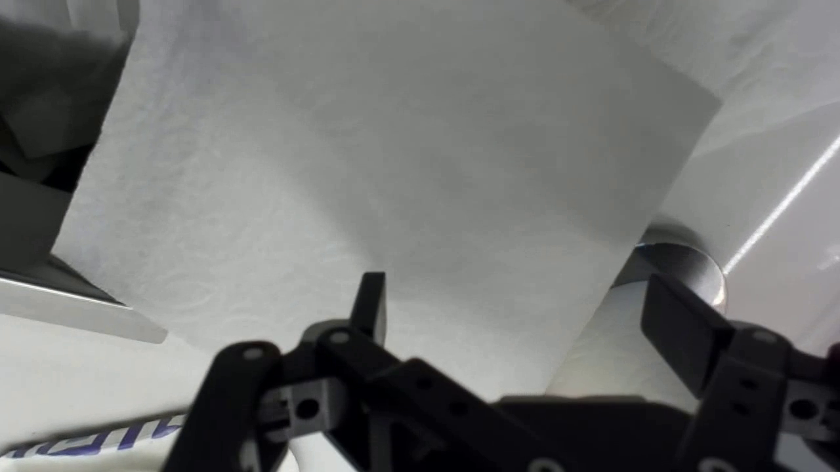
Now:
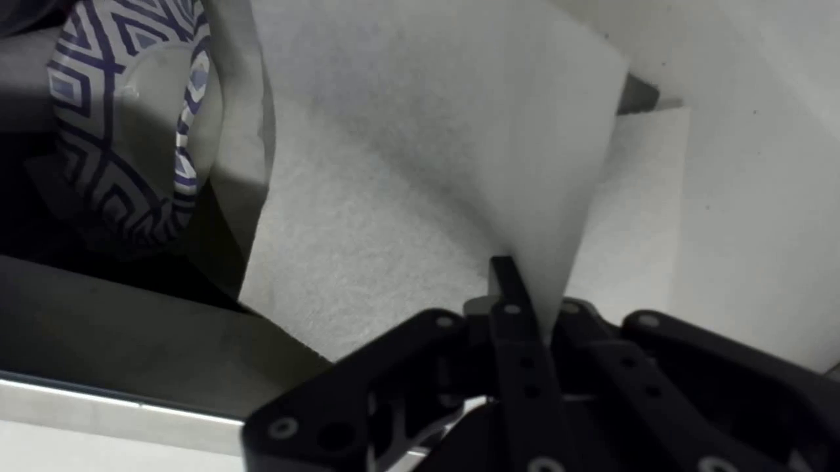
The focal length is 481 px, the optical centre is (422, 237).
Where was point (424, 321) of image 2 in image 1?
on the gripper
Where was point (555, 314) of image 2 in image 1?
on the gripper
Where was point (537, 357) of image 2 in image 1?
on the gripper
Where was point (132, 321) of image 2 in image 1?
out of view
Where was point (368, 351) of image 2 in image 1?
on the gripper
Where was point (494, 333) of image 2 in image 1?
on the gripper
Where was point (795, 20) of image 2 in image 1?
out of view
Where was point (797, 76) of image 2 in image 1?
out of view
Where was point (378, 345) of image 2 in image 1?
on the gripper
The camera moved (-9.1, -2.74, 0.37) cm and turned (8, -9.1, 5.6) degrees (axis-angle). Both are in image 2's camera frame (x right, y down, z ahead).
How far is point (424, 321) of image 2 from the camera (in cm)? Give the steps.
In image 1: it moves with the camera, so can't triangulate
Estimated depth ≈ 11.9 cm
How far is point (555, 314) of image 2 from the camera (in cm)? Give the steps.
In image 1: it moves with the camera, so can't triangulate
Estimated depth ≈ 12.5 cm
